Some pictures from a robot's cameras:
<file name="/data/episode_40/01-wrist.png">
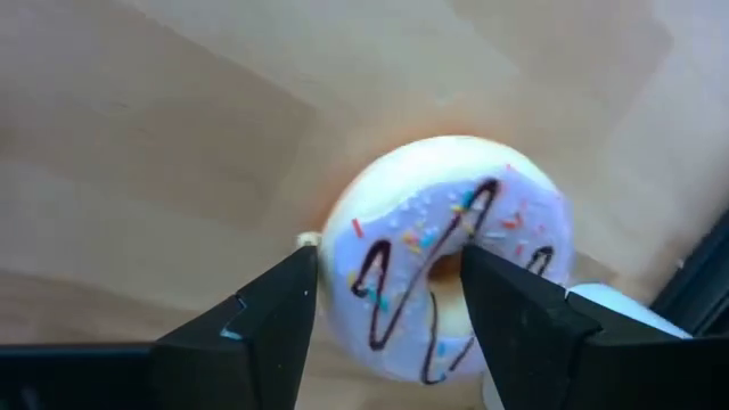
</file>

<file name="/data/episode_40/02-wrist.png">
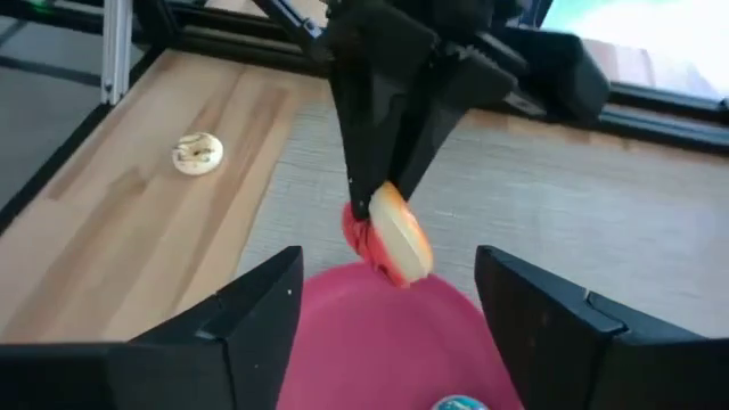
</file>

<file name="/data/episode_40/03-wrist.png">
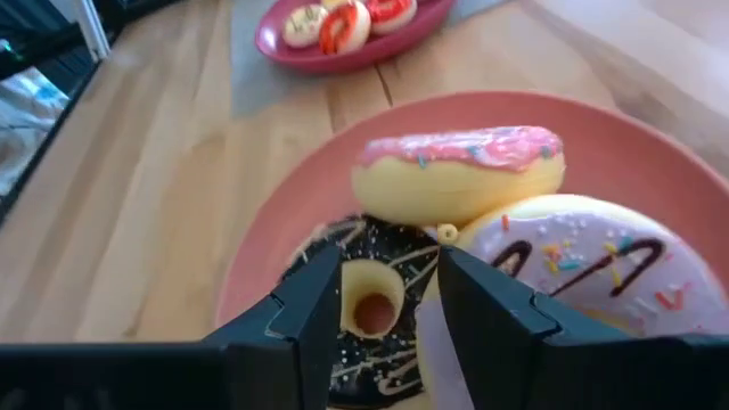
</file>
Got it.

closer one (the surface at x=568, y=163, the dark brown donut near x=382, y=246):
The dark brown donut near x=382, y=246
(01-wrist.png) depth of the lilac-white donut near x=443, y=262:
0.106 meters
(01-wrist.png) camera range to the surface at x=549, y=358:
0.067 meters
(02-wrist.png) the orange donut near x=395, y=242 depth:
0.140 meters
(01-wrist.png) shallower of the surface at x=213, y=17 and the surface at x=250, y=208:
The surface at x=213, y=17
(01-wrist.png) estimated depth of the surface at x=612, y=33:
0.138 meters
